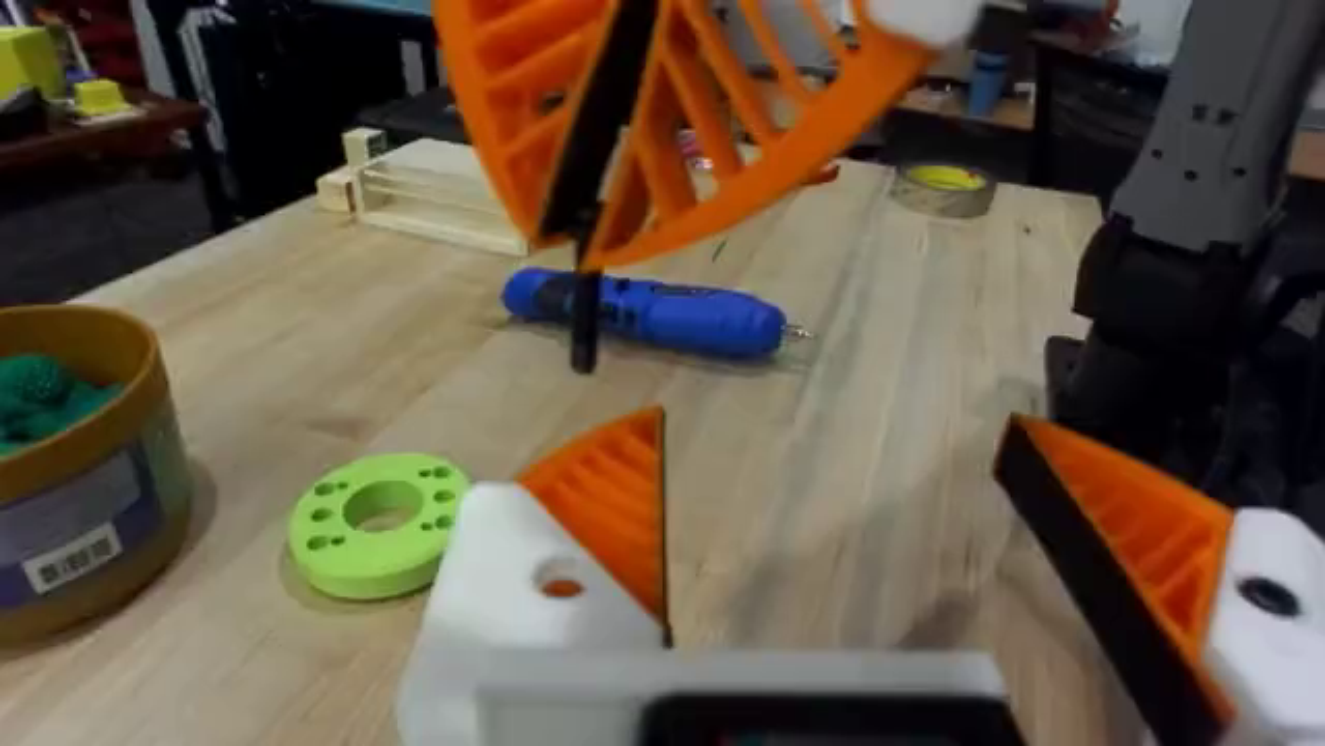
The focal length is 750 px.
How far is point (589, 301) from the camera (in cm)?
13.8
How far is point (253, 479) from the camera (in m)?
0.41
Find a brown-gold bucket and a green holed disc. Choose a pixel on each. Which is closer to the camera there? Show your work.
Brown-gold bucket: at (94, 483), depth ≈ 30.3 cm
Green holed disc: at (375, 514), depth ≈ 39.1 cm
Depths: 30.3 < 39.1
Answer: brown-gold bucket
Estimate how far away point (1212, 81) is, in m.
0.35
